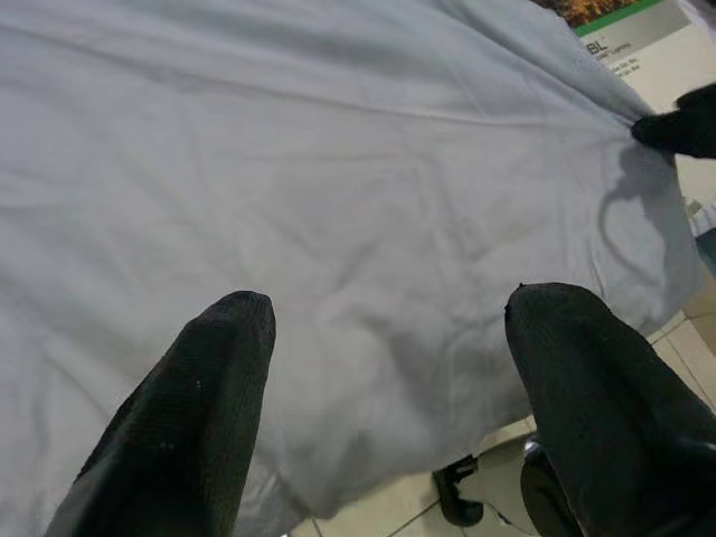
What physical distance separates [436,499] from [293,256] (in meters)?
0.730

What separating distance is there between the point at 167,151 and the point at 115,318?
0.252 feet

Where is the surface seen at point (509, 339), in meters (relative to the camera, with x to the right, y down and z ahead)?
(0.034, 0.017, 0.104)

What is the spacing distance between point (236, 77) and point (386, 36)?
0.099m

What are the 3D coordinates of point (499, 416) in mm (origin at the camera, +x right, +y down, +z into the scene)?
(84, 92, 277)

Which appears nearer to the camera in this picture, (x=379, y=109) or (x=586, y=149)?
(x=379, y=109)

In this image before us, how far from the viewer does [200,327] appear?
8.0 centimetres

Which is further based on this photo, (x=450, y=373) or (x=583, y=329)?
(x=450, y=373)

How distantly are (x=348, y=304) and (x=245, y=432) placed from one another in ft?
0.484

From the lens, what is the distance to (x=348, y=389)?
0.710 feet

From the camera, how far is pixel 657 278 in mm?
329

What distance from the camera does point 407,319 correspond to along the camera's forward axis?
0.238 m

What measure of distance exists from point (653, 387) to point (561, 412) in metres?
0.018

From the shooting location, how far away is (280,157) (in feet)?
0.738

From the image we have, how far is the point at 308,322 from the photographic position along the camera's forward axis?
21.2cm

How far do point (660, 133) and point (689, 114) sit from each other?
1.06 inches

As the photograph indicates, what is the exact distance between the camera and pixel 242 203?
20.9cm

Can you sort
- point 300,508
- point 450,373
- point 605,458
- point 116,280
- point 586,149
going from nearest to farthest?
point 605,458 < point 116,280 < point 300,508 < point 450,373 < point 586,149

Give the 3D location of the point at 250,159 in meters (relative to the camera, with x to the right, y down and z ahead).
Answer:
(-0.054, -0.052, 0.217)

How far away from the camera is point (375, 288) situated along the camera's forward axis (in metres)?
0.234

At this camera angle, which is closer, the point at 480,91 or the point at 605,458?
the point at 605,458

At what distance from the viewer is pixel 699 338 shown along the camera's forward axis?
929 millimetres

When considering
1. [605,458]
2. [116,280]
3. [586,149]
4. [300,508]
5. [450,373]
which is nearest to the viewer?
[605,458]
